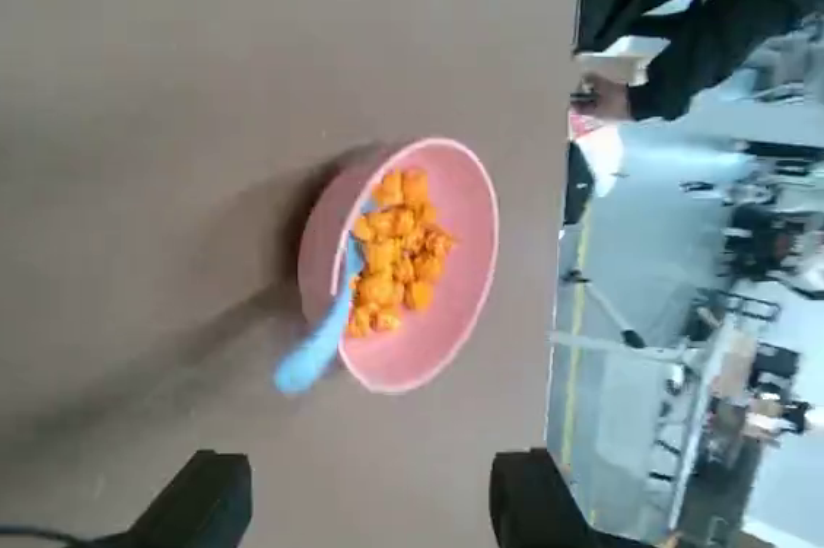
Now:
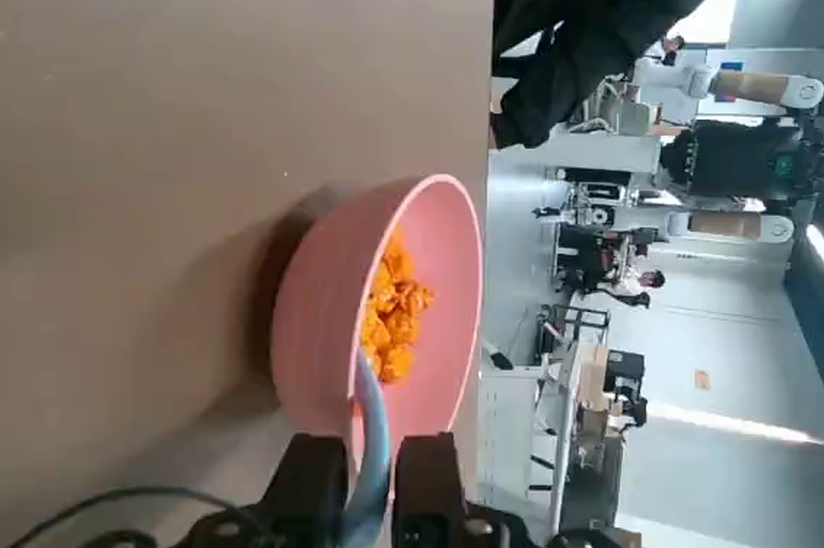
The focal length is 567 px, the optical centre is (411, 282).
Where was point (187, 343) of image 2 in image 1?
[230, 251]
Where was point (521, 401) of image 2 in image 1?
[648, 382]
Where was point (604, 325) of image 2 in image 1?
[770, 318]
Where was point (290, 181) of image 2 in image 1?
[327, 138]
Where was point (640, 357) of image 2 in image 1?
[793, 355]
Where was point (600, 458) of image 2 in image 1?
[733, 455]
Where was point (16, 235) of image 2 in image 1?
[111, 164]
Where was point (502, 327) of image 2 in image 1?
[643, 306]
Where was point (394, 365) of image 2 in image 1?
[415, 295]
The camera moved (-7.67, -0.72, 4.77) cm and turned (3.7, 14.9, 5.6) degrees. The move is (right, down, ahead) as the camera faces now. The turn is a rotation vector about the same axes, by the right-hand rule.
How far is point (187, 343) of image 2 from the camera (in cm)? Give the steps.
Match in image 1: (230, 251)
Lens distortion: small
With the camera's turn undone = (230, 251) rotated by (-3.7, -14.9, -5.6) degrees = (48, 314)
Parallax in x = 48 - 187 = -139 px
Pixels from centre = 48 - 411 = -363 px
Depth = (focal length * move right - pixels from centre * move ahead) / parallax = (567 * (-7.67) - (-363) * 4.77) / (-139) = (-4348.89 - (-1731.51)) / (-139) = -2617.38 / (-139) = 18.8 cm
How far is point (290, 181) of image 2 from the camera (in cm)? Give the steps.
Match in image 1: (327, 138)
Lens distortion: small
With the camera's turn undone = (327, 138) rotated by (-3.7, -14.9, -5.6) degrees = (156, 184)
Parallax in x = 156 - 290 = -134 px
Pixels from centre = 156 - 411 = -255 px
Depth = (focal length * move right - pixels from centre * move ahead) / parallax = (567 * (-7.67) - (-255) * 4.77) / (-134) = (-4348.89 - (-1216.35)) / (-134) = -3132.54 / (-134) = 23.4 cm
